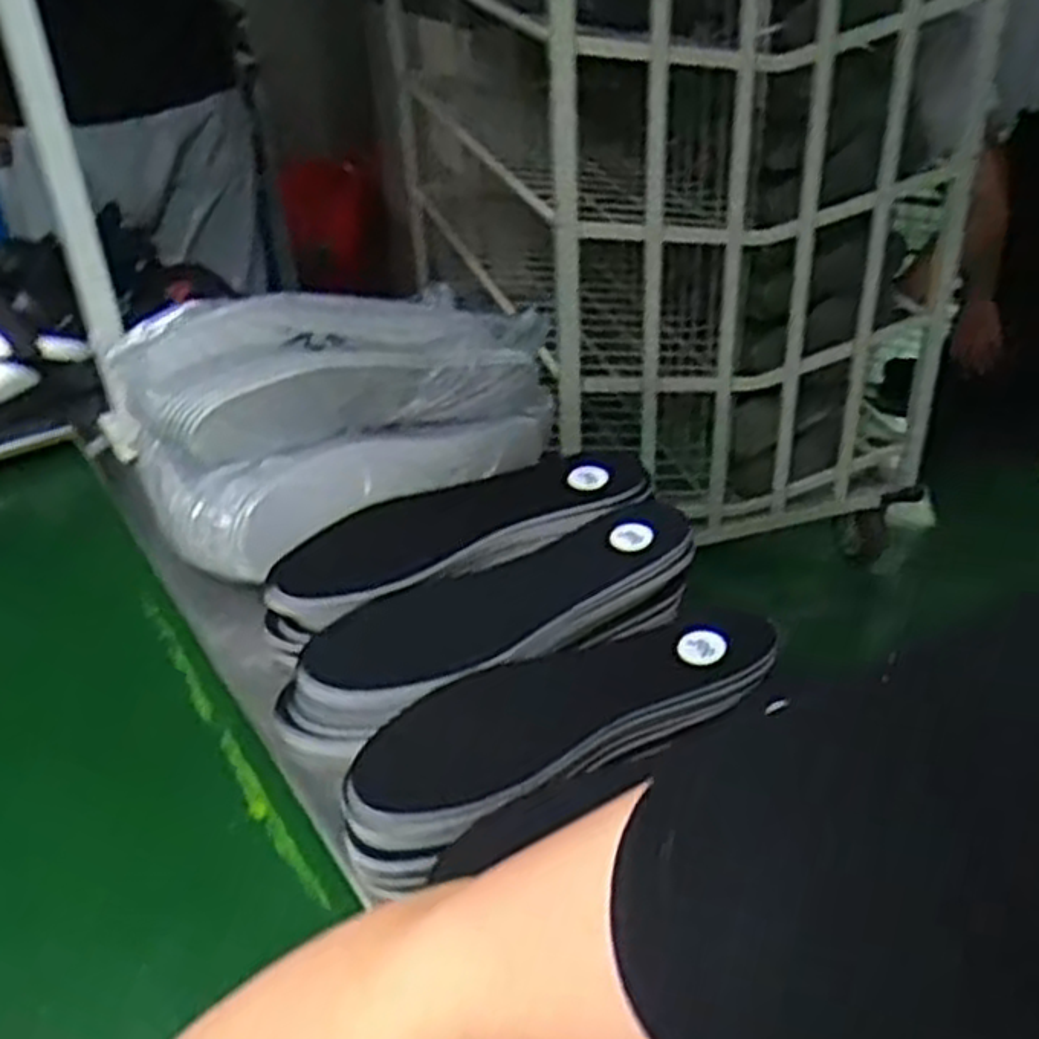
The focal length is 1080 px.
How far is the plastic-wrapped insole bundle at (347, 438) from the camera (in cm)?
82.3
